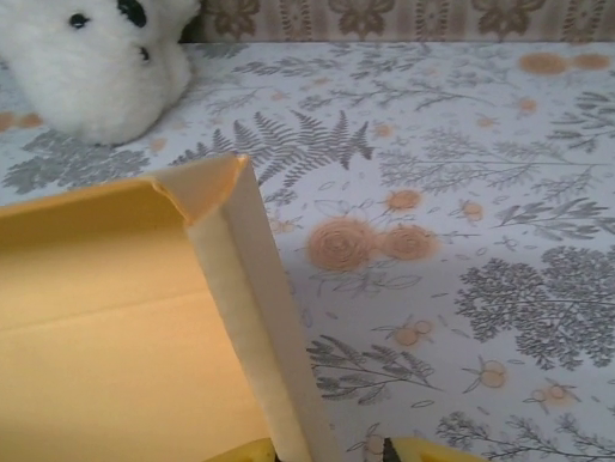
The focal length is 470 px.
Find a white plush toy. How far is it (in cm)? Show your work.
Pixel: (97, 61)
Endpoints: (11, 70), (189, 70)
Apparent size = 189 − 11 = 178 px
Physical size ≈ 13.3 cm
Distance from the camera = focal length × physical size / apparent size = 470 × 13.3 / 178 = 35.1 cm
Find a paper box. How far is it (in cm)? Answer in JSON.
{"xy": [127, 341], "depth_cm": 14.3}
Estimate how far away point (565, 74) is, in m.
0.39
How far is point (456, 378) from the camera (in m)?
0.23
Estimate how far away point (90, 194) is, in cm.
9.4
